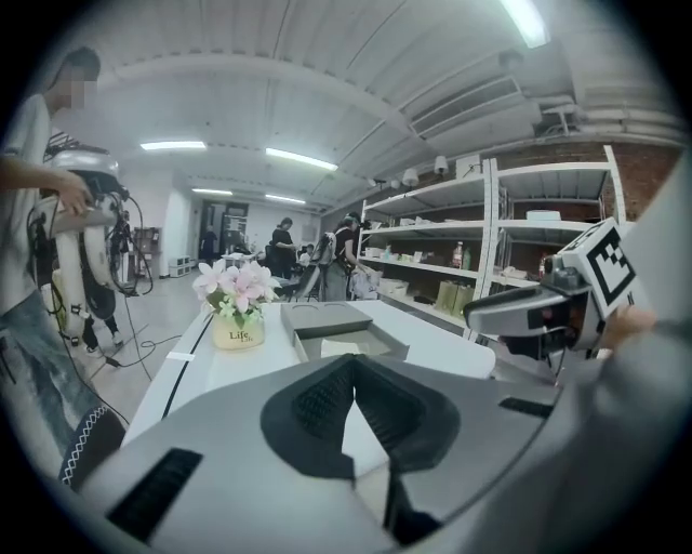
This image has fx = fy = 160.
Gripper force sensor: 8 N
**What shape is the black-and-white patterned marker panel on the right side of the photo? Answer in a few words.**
Square

**Work out how far the spot at (235, 282) is from the camera's viewpoint. I need it in inches.**
It's roughly 10.4 in from the lens.

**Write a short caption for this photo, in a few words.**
Gripper over a workshop table

**What's the straight distance from the container at (372, 341) over to the spot at (463, 343)? I need it in inches.**
~12.8 in

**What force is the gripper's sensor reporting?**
The gripper's force sensor is reporting 8 N.

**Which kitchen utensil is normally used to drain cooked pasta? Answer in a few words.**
A colander

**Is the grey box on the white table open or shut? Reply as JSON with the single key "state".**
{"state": "open"}

